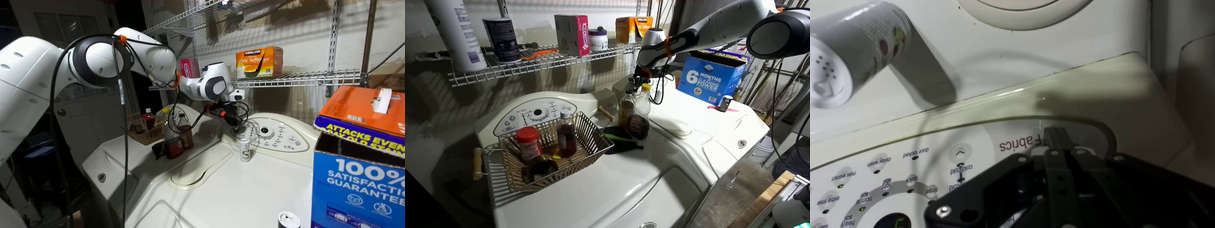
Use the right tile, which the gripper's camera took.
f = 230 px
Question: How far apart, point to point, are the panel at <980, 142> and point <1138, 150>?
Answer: About 11.4 centimetres.

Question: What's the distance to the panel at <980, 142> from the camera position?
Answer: About 18.8 centimetres.

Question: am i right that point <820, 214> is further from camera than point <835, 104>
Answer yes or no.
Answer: Yes.

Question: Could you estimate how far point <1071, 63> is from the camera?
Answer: About 20.5 centimetres.

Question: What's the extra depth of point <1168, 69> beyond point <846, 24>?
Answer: About 8.8 centimetres.

